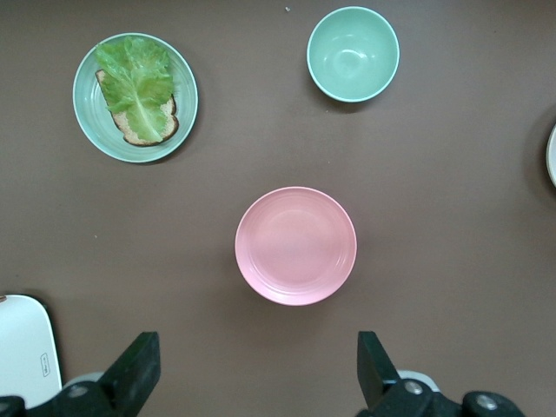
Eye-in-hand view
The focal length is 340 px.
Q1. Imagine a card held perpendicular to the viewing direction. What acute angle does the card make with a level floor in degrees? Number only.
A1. 5

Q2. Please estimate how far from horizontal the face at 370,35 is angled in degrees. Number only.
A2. 30

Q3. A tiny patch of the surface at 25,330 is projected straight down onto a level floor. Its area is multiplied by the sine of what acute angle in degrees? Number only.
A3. 4

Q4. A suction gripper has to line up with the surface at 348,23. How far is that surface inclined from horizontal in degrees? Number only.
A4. 34

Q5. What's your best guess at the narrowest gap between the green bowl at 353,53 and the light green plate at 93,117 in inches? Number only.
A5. 7.0

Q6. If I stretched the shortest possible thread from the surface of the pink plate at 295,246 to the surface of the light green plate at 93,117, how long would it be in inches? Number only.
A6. 6.0

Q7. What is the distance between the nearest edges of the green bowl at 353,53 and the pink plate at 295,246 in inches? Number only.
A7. 5.6

